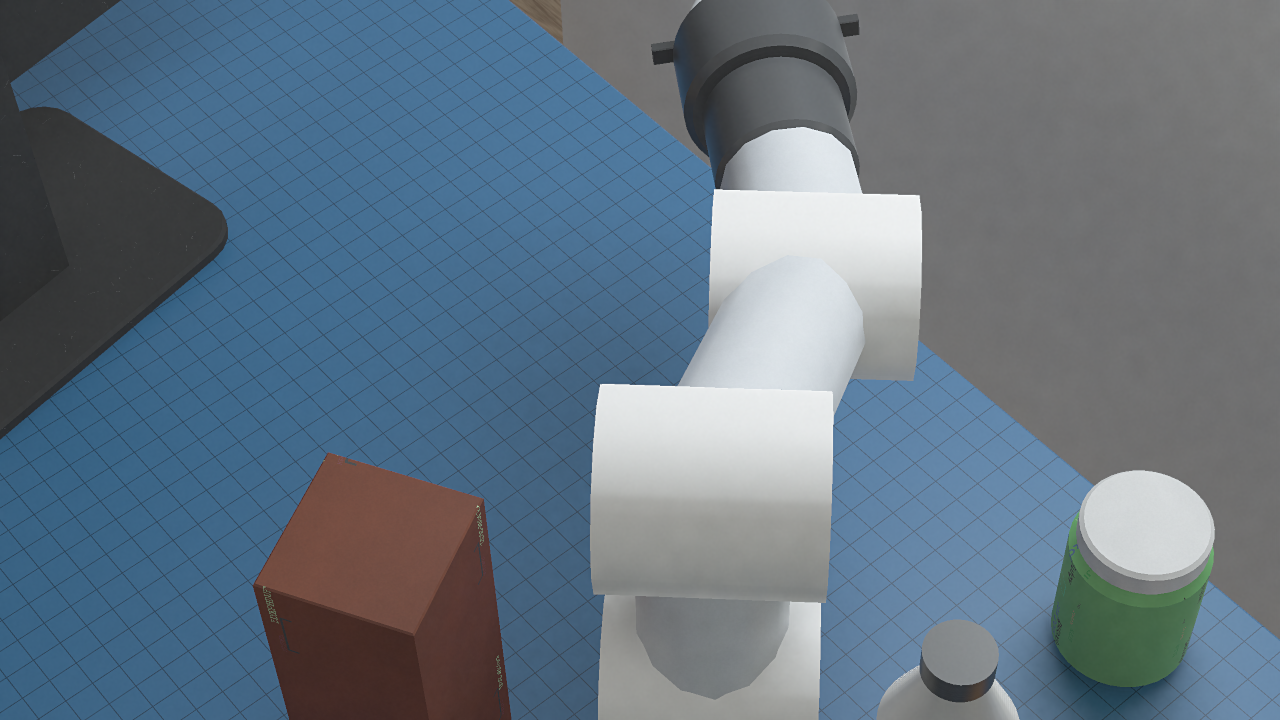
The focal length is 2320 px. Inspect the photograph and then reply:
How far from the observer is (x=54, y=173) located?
132.3 centimetres

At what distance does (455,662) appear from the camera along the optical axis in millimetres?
974

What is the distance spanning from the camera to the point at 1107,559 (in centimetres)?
104.1

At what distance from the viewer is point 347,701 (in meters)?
0.974

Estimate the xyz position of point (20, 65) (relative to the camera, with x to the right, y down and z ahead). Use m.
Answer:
(-0.323, -0.153, 1.209)

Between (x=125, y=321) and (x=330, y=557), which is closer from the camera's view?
(x=330, y=557)

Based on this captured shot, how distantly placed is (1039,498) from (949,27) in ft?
1.918

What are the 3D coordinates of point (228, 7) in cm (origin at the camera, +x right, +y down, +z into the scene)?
(-25.2, -21.6, 142.2)

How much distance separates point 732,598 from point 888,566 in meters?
0.297

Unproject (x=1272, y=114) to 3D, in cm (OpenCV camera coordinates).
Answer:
(39.6, -15.4, 145.1)

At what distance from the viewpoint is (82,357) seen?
4.063 ft

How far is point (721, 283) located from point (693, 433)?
12.7cm

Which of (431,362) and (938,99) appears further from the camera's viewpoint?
(938,99)

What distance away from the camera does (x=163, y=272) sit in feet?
4.179

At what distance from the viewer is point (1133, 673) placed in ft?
3.584

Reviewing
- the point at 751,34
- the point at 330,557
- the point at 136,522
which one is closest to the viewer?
the point at 330,557

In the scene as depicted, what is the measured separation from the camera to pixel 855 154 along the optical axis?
1046mm

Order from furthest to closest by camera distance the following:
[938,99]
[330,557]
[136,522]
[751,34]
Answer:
1. [938,99]
2. [136,522]
3. [751,34]
4. [330,557]

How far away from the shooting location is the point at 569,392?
1228 mm

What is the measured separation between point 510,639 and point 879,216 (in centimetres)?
30.2

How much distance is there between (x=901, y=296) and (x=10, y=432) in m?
0.514

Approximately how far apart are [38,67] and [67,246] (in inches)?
6.28
